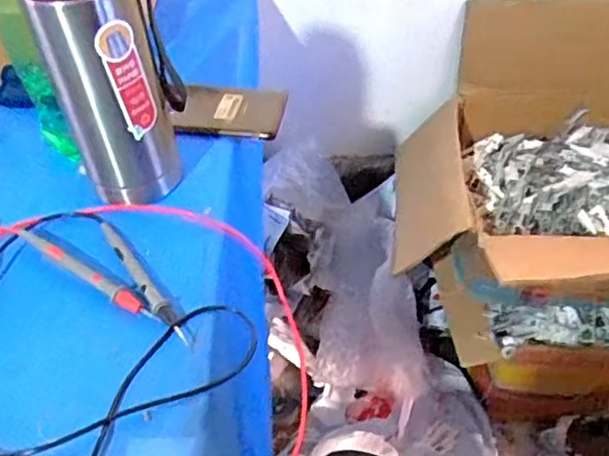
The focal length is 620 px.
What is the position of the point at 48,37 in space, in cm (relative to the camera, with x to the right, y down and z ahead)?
(-17.6, -13.1, 43.1)

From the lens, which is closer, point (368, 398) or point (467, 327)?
point (467, 327)

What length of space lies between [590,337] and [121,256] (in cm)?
66.5

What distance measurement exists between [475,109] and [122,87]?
71.4 centimetres

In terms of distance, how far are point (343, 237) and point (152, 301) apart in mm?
567

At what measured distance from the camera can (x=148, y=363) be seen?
42.6 cm

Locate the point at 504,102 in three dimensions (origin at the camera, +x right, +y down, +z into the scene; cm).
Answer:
(32.5, -20.4, 100.7)

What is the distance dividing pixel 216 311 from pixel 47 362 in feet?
0.39

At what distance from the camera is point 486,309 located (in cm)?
90.3

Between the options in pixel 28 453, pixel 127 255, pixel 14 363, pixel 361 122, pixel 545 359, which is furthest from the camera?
pixel 361 122

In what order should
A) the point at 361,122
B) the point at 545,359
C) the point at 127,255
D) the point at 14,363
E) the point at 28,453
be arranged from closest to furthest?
the point at 28,453 < the point at 14,363 < the point at 127,255 < the point at 545,359 < the point at 361,122

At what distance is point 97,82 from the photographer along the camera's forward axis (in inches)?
18.09

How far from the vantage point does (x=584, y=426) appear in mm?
993

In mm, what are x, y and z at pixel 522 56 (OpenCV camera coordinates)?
(326, -256, 926)

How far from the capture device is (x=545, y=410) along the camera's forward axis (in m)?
0.99

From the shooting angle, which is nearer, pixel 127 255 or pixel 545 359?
pixel 127 255

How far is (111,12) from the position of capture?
437mm

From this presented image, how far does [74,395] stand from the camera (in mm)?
414

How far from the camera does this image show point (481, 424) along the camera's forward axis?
0.95 meters

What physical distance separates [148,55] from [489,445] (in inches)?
29.80

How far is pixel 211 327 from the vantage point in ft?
1.46

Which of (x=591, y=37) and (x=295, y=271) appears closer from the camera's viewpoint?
(x=591, y=37)

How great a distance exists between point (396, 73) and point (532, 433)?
24.49 inches
